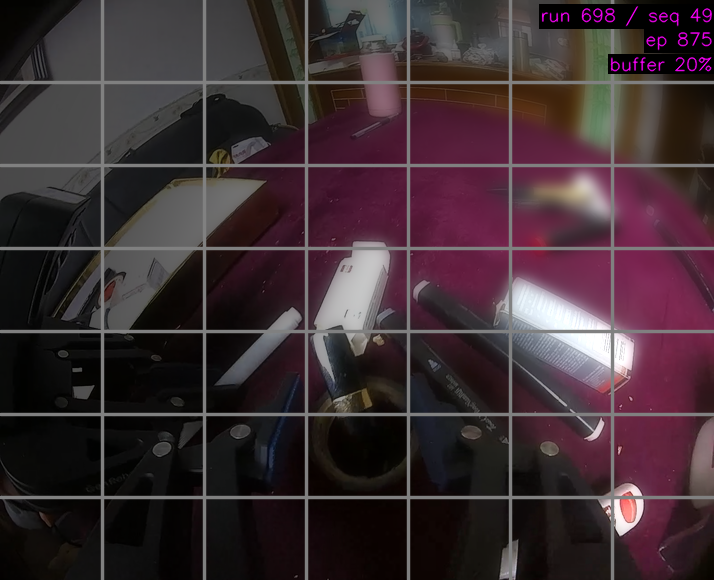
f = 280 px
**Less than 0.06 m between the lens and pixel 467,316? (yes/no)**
No

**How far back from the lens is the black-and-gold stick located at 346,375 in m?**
~0.119 m

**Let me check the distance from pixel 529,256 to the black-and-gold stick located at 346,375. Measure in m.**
~0.172 m

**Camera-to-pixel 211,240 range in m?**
~0.203 m

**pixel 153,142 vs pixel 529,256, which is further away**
Pixel 153,142

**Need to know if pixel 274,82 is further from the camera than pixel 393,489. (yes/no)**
Yes

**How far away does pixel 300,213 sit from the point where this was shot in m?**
~0.267 m

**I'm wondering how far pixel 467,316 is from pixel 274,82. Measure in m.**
~1.701 m

